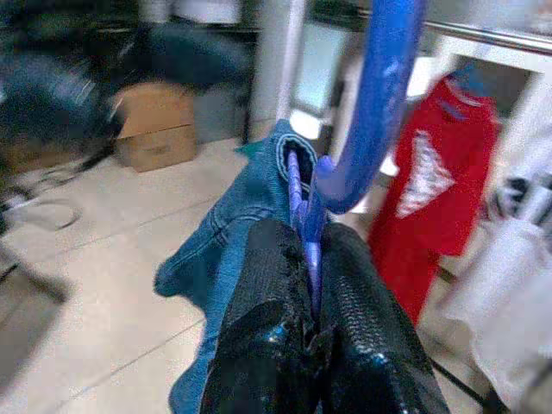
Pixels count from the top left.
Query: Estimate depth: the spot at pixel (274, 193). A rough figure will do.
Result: 129 millimetres
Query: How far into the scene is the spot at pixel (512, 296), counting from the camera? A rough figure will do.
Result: 722 millimetres
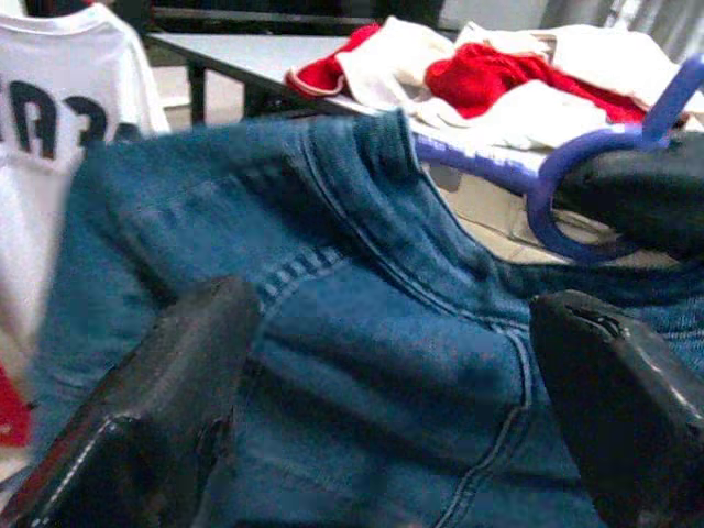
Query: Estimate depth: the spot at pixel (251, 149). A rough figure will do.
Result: 127 millimetres
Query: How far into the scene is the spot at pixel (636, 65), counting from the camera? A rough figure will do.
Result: 661 millimetres
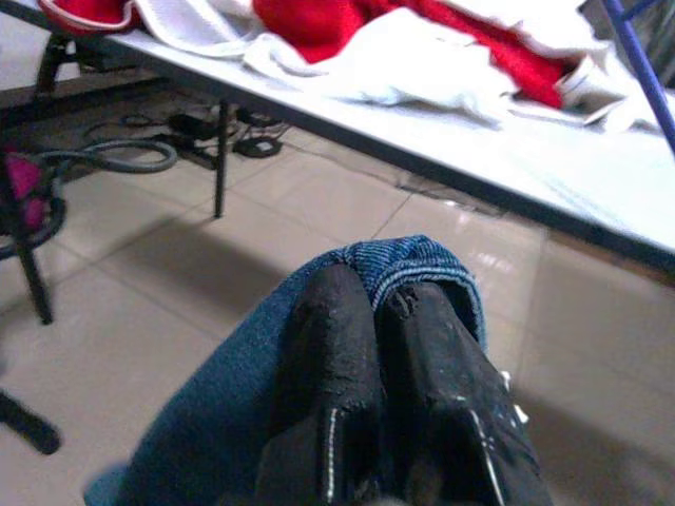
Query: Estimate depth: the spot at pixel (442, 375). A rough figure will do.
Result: 61 millimetres
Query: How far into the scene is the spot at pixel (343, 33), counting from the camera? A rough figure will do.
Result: 401 millimetres
